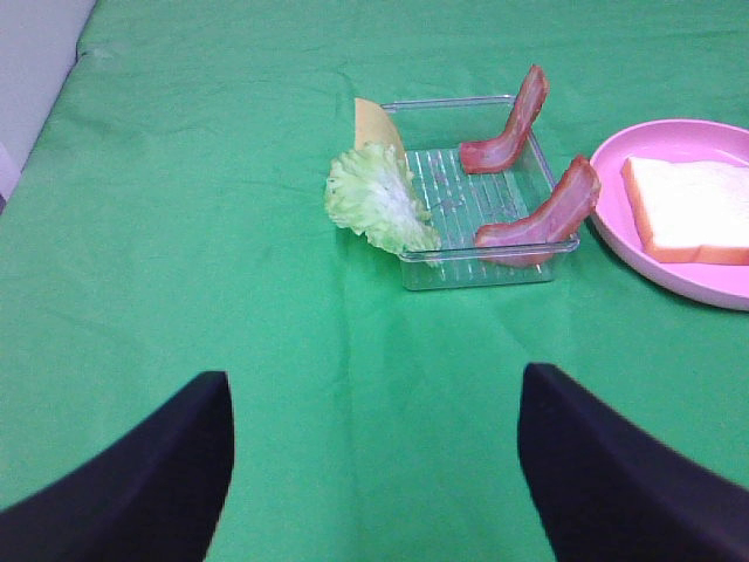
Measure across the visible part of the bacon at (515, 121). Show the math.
Physical size ~ 10.3 cm
Opposite edges: (469, 172), (549, 85)
Size in the image = sqrt((549 - 469)**2 + (172 - 85)**2) = 118 px
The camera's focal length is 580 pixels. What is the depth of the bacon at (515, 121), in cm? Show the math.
Depth = focal length * physical size / size in the image = 580 * 10.3 / 118 = 50.6 cm
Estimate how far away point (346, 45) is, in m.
0.699
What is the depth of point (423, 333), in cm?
42.4
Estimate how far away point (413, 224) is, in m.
0.439
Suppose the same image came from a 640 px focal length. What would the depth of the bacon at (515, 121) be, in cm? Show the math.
Depth = focal length * physical size / size in the image = 640 * 10.3 / 118 = 55.9 cm
